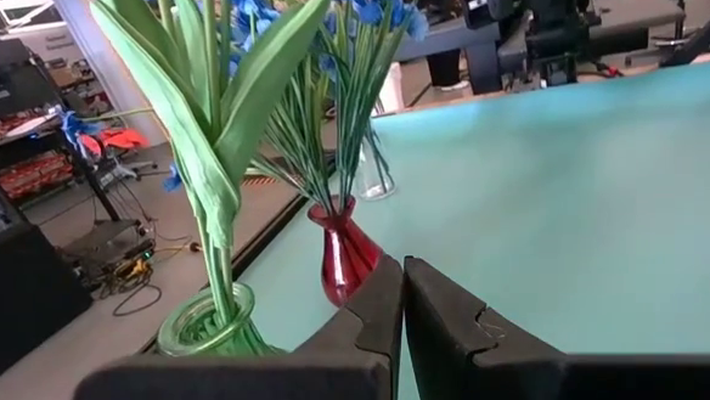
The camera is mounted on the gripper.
How much distance separates the camera from the spot at <66, 17>?
=> Approximately 4676 millimeters
Compute the depth of the spot at <480, 331> in camera coordinates.
=> Approximately 64 millimeters
Checking: how far is the spot at <480, 331> from the spot at <511, 153>?
=> Approximately 517 millimeters
How much farther than the spot at <505, 128> is the spot at <125, 297> from the camera?
=> Approximately 1751 millimeters
How far off is the spot at <221, 118> from whoever took this picture?
=> Approximately 158 millimeters
Need the farther of the spot at <511, 153> and the spot at <91, 324> from the camera.
=> The spot at <91, 324>
Measure how far the spot at <505, 128> and the spot at <221, 118> are from each other.
=> Approximately 549 millimeters
